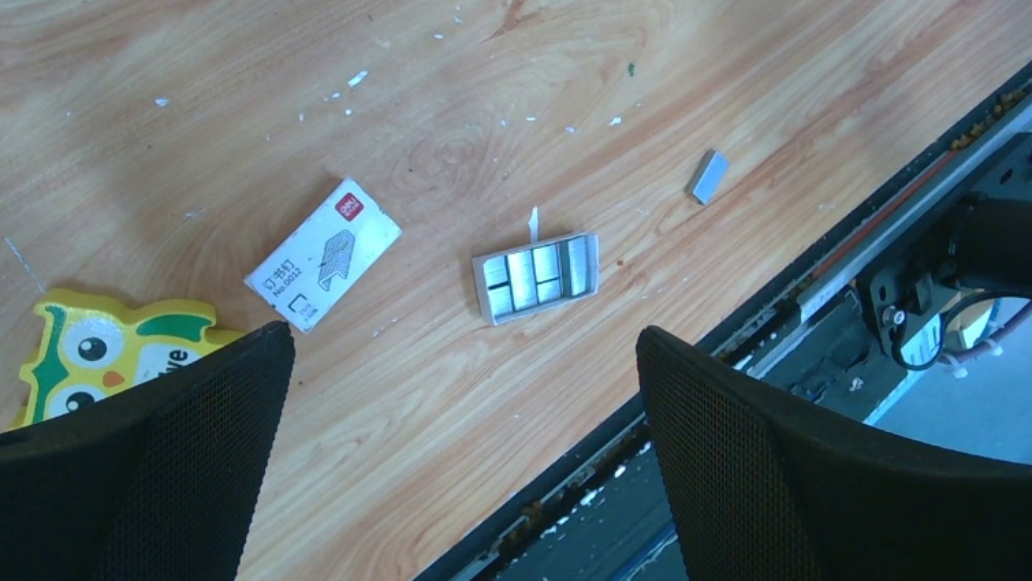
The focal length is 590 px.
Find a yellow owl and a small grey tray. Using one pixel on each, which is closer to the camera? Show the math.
Yellow owl: at (110, 347), depth: about 19.5 cm
Small grey tray: at (536, 276), depth: about 27.2 cm
Compare the depths: 19.5 < 27.2
Closer: yellow owl
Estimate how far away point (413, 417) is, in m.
0.268
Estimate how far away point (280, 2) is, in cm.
21.3
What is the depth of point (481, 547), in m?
0.311
